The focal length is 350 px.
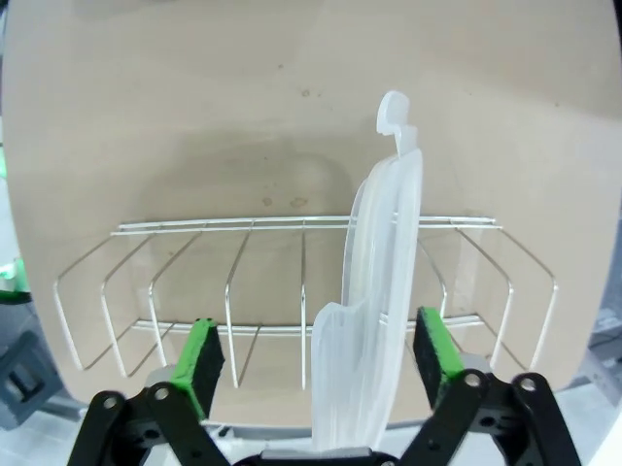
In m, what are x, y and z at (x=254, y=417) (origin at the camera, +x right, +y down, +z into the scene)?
(-0.056, 0.174, 0.314)

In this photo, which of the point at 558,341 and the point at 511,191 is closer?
the point at 511,191

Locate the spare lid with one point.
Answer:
[379, 319]

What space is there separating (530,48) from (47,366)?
207.0 centimetres

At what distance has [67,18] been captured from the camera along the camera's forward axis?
0.20m

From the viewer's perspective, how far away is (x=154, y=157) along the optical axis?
0.798 ft

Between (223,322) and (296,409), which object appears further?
(296,409)

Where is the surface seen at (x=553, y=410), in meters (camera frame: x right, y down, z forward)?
(0.066, 0.047, 0.073)

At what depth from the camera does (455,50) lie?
21.8 centimetres

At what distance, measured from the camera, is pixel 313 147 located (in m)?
0.24

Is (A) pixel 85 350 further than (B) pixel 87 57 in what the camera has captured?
Yes

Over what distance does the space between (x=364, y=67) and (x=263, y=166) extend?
10.0cm

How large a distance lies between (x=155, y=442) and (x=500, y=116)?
0.28m

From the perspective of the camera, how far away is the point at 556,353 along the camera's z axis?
0.30 meters

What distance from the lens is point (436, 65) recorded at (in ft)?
0.73

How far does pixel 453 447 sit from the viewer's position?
2.69 inches

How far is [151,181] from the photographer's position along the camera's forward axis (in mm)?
248

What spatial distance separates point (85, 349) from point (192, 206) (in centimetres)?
20.3
